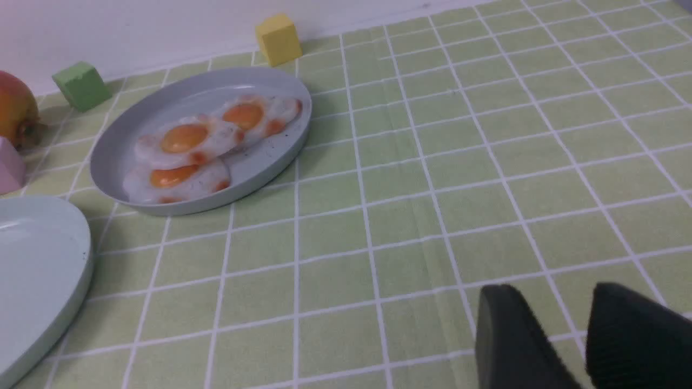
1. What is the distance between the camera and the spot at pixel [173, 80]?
52.2cm
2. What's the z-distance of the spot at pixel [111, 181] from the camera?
39.5cm
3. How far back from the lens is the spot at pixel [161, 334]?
29.0cm
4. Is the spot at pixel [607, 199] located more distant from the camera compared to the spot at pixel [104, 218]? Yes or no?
No
